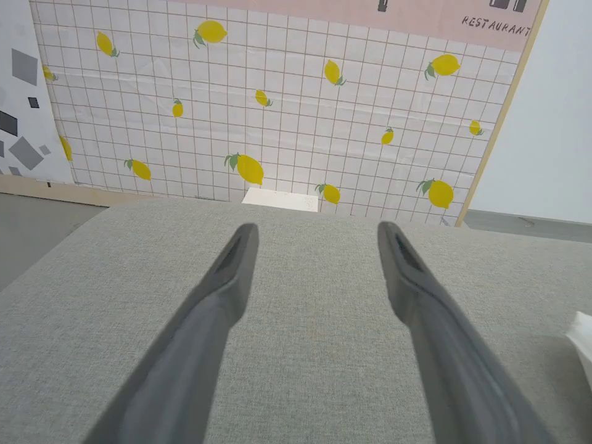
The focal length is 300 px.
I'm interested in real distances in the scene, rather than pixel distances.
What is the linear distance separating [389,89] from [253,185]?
0.485 meters

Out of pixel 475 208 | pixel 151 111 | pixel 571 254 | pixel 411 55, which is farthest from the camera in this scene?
pixel 475 208

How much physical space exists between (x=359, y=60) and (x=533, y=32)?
43.5cm

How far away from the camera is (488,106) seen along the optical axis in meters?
0.789

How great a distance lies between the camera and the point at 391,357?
0.235 m

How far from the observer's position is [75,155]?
0.954 metres

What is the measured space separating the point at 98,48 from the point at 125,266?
768 mm

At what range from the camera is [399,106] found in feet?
2.654

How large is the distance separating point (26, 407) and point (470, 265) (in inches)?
16.32

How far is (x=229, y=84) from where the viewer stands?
2.659ft

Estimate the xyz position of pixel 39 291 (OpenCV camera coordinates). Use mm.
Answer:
(-232, 63, 275)

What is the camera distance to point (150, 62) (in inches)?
31.20

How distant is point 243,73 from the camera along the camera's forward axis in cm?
79.3

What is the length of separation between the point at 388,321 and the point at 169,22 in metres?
0.852

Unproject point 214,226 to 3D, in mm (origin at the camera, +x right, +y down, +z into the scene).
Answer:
(-102, 5, 385)

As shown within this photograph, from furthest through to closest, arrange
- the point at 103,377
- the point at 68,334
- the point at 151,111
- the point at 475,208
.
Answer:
the point at 475,208, the point at 151,111, the point at 68,334, the point at 103,377

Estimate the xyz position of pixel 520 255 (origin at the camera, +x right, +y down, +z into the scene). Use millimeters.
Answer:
(289, 44, 382)

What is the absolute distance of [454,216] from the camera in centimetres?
96.5

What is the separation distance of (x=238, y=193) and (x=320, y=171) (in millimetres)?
273

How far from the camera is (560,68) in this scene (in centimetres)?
85.9

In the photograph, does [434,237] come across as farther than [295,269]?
Yes

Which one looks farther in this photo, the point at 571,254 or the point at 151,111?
the point at 151,111

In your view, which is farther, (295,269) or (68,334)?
(295,269)
